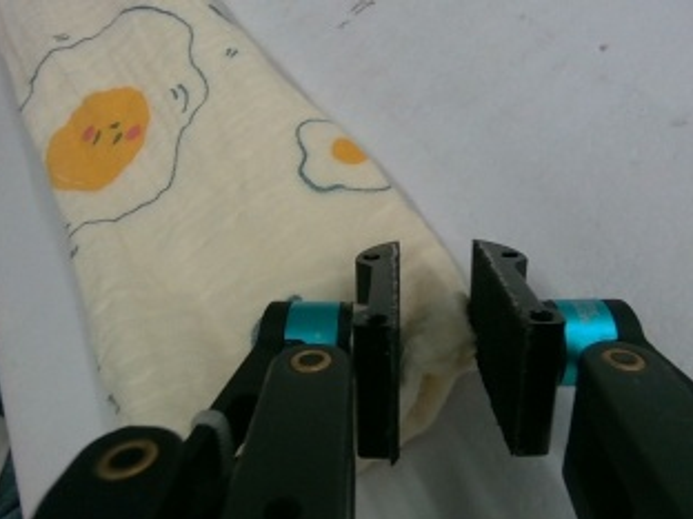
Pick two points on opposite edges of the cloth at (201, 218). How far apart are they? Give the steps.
Actual size ≈ 9.5 cm
Opposite edges: (74, 258), (373, 165)
Size in pixels = √((373 − 74)² + (258 − 165)²) = 313 px
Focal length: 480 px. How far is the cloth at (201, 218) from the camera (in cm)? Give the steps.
Depth = focal length × actual size ÷ size in pixels = 480 × 9.5 ÷ 313 = 14.6 cm
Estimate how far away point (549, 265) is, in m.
0.11
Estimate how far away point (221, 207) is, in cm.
13.4
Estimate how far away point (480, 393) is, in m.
0.10
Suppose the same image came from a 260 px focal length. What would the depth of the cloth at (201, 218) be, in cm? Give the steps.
Depth = focal length × actual size ÷ size in pixels = 260 × 9.5 ÷ 313 = 7.9 cm
